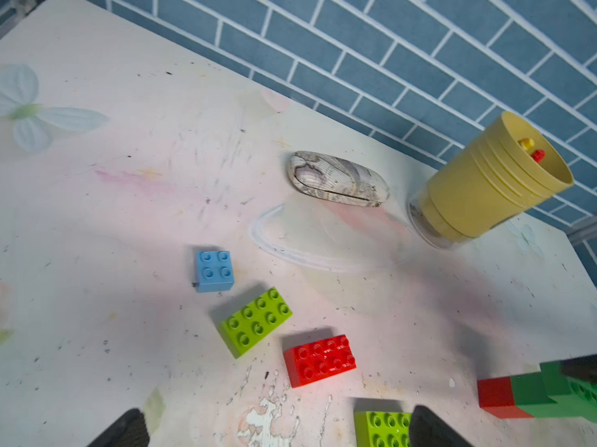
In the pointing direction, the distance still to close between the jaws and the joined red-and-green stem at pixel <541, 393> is 0.121 meters.
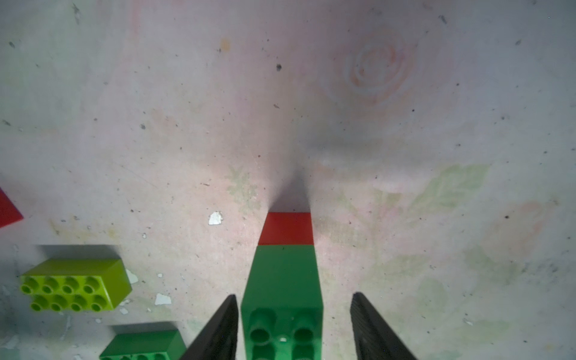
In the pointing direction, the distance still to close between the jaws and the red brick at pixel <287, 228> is 0.040 meters.
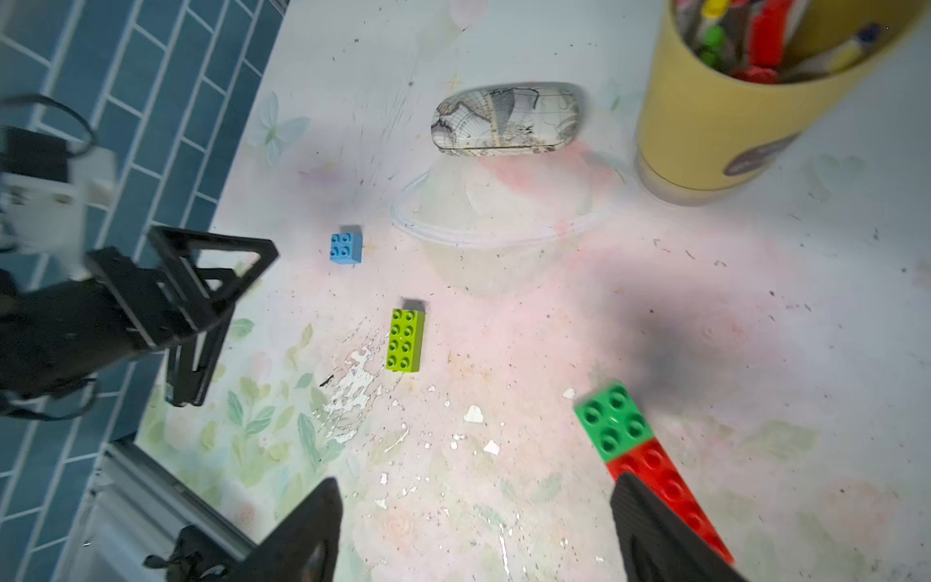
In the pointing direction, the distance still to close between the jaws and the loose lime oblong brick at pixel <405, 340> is 0.244 meters.
